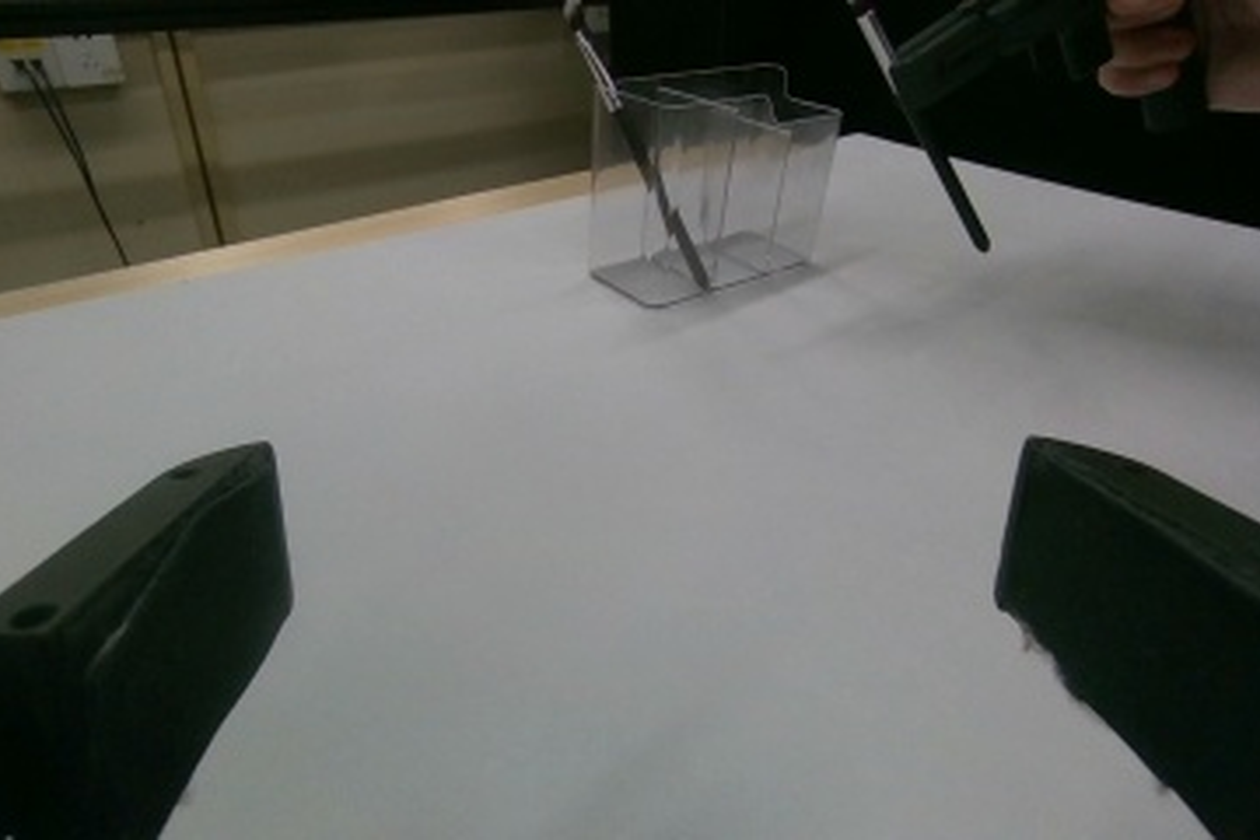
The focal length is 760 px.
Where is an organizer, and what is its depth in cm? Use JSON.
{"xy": [740, 141], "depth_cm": 36.7}
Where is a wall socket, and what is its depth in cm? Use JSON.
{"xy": [78, 61], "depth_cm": 117.7}
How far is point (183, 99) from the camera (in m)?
1.300
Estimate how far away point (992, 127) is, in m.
0.983
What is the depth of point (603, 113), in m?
0.373
